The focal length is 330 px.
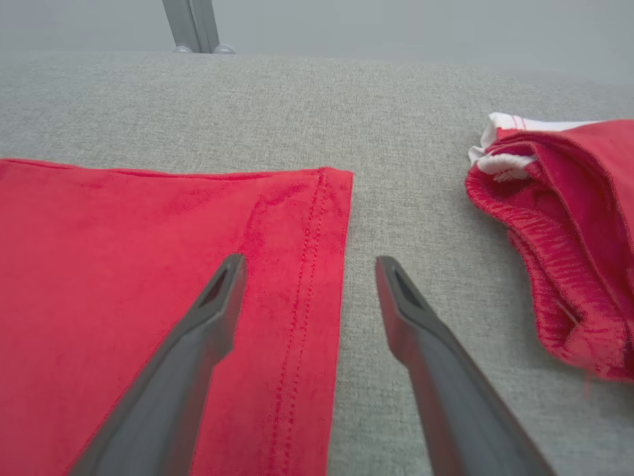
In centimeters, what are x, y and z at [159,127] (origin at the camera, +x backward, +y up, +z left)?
(-18.9, 6.6, 9.4)

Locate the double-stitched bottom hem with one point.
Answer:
[330, 277]

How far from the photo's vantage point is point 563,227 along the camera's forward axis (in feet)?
0.41

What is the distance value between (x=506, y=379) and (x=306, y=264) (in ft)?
0.28

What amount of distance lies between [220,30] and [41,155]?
1.466 ft

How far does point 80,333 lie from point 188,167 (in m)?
0.09

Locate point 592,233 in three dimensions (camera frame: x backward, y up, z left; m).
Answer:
(-0.112, 0.001, -0.092)

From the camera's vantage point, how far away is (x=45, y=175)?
0.16m

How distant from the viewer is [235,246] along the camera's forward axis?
0.463 ft

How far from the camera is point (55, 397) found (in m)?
0.10

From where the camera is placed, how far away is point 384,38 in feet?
1.69

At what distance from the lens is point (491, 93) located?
239 millimetres

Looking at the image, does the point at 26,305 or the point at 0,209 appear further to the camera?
the point at 0,209

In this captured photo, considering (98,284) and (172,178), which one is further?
(172,178)

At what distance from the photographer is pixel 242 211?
151 millimetres

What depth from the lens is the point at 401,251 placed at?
14.7 cm

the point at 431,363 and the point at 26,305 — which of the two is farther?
the point at 26,305

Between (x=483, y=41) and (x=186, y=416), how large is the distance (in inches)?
25.00
